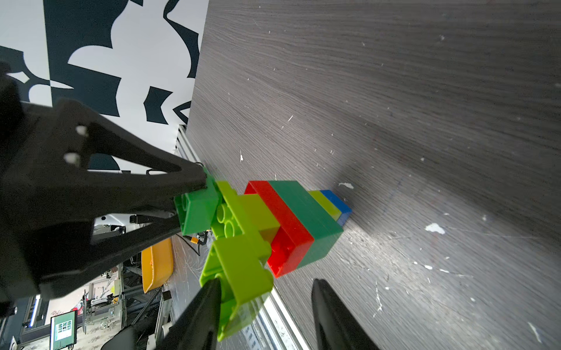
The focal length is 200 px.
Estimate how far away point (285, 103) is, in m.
0.27
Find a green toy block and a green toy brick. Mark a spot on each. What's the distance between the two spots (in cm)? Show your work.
Green toy block: pixel (261, 216), depth ~ 12.8 cm
Green toy brick: pixel (195, 204), depth ~ 12.2 cm
Difference across the image ~ 4.1 cm
Depth difference = 12.8 - 12.2 = 0.6 cm
Distance = sqrt(difference across the image**2 + depth difference**2) = sqrt(4.1**2 + 0.6**2) = 4.1 cm
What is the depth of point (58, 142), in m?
0.08
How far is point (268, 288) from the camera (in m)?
0.09
